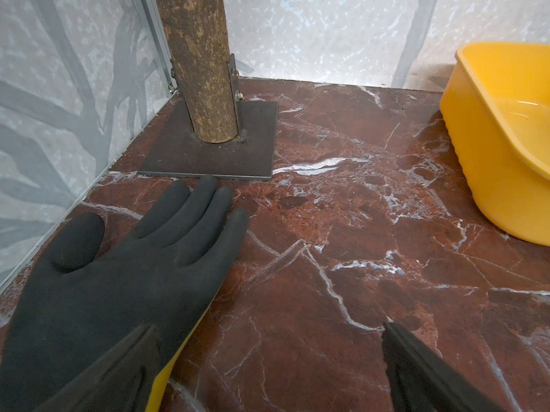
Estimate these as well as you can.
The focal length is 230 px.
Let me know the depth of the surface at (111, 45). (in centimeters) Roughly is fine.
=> 31 cm from the camera.
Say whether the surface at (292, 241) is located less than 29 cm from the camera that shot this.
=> Yes.
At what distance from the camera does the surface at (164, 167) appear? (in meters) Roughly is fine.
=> 0.25 m from the camera.
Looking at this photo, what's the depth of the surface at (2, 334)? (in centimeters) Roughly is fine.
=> The depth is 15 cm.
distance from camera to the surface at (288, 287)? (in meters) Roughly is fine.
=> Roughly 0.17 m from the viewpoint.
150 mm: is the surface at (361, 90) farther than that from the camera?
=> Yes.
